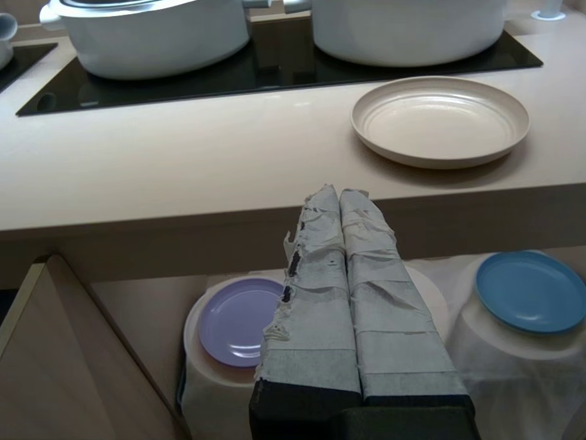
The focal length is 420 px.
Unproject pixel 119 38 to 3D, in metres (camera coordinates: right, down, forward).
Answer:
(-0.264, -0.276, 0.644)

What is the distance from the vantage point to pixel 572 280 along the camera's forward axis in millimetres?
785

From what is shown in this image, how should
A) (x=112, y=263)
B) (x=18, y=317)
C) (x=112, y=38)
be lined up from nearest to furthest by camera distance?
(x=18, y=317) → (x=112, y=263) → (x=112, y=38)

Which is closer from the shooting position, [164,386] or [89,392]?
[89,392]

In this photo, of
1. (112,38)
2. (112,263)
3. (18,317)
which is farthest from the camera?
(112,38)

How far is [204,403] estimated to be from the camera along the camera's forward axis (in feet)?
2.424

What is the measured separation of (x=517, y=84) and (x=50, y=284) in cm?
64.1

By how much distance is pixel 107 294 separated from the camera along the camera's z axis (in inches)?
21.74

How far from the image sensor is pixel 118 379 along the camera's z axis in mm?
568

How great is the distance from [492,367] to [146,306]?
0.604m

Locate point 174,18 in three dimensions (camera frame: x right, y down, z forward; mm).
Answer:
(-177, -301, 631)

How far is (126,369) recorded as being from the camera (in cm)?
59.6

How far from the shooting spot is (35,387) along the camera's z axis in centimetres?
40.1

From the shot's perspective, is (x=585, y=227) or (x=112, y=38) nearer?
(x=585, y=227)

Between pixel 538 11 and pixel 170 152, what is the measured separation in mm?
726

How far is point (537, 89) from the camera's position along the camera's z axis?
0.559 m

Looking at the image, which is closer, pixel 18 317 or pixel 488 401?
pixel 18 317

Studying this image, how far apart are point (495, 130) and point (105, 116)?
0.539 meters

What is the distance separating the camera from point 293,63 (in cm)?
69.4

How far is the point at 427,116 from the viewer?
52.8 centimetres

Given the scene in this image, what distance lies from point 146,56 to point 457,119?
47.9 centimetres

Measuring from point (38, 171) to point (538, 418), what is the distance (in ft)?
2.969

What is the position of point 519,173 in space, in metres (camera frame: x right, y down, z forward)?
(0.236, -0.048, 0.425)
